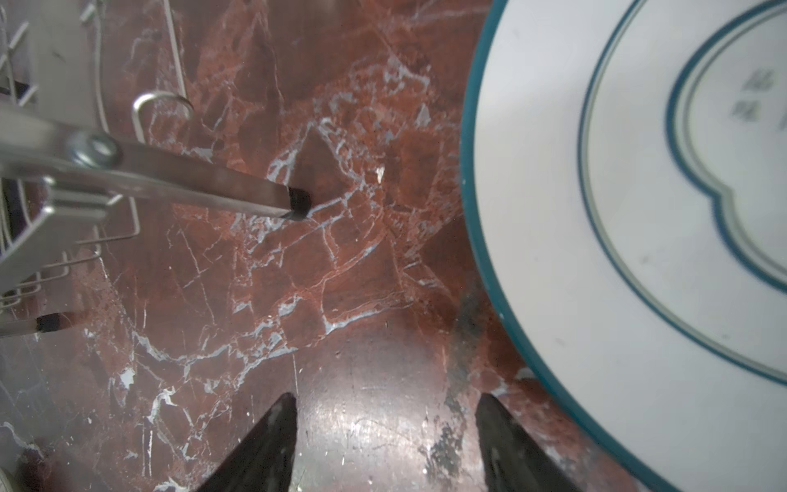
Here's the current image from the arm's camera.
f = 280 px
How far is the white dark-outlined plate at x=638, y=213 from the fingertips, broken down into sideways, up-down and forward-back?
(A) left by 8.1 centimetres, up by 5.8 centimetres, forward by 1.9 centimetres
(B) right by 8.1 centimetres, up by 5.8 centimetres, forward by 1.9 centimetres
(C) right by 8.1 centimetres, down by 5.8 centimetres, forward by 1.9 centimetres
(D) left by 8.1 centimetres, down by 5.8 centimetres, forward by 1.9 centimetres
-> B
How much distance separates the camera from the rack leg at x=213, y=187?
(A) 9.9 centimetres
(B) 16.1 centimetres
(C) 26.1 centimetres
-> A
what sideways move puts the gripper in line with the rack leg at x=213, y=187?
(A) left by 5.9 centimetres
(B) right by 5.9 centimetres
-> A
